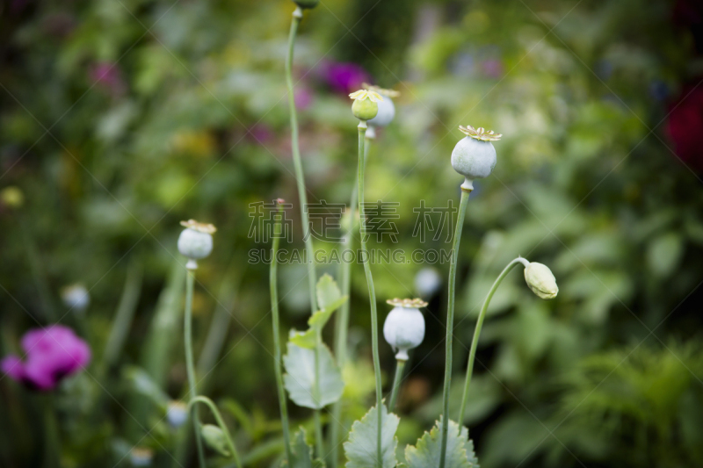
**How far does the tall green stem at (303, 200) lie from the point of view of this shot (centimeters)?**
57.5 cm

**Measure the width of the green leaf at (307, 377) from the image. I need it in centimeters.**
5.2 cm

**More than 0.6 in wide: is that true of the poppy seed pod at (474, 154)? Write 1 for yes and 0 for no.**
1

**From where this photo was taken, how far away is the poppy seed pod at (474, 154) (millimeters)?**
457 mm

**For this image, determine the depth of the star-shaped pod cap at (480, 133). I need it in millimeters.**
470 mm

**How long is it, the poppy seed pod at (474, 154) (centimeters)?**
4.6 cm

